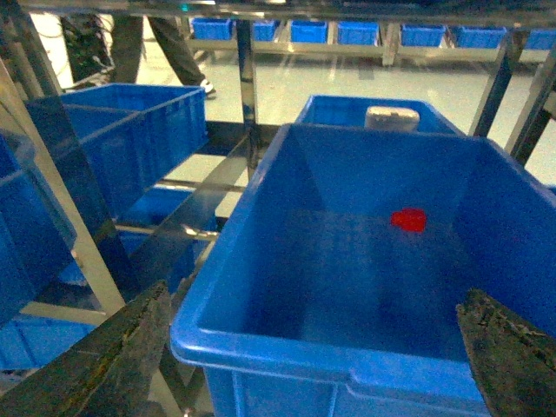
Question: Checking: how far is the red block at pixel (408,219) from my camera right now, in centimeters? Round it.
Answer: 64 cm

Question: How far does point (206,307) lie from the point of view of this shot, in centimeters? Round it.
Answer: 24 cm

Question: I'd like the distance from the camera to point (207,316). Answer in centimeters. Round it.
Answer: 25 cm

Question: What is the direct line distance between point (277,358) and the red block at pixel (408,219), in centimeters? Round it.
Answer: 49 cm

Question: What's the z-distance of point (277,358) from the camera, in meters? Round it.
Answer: 0.21 m

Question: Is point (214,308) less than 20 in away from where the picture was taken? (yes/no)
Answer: yes

